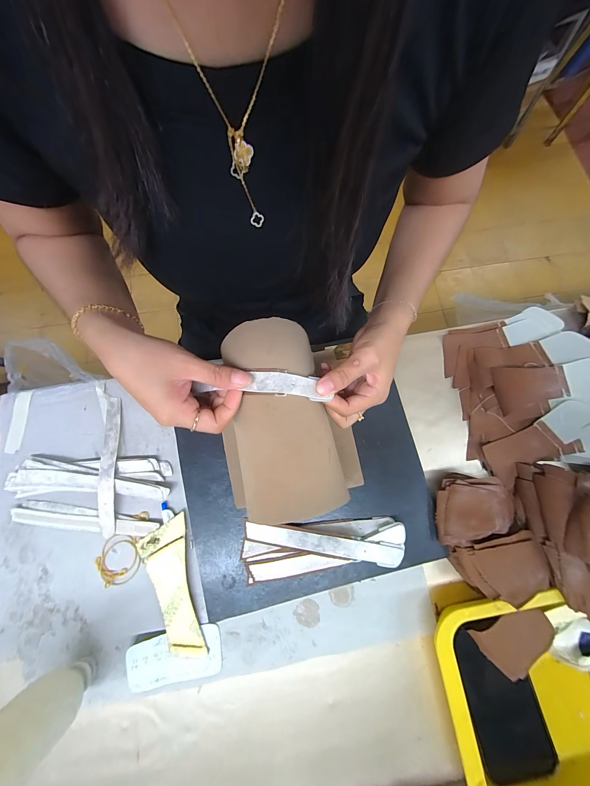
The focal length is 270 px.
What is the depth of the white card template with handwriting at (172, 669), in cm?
31.9
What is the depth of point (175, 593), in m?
0.33
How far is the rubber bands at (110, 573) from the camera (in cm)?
34.0
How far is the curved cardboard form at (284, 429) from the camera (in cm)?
24.5
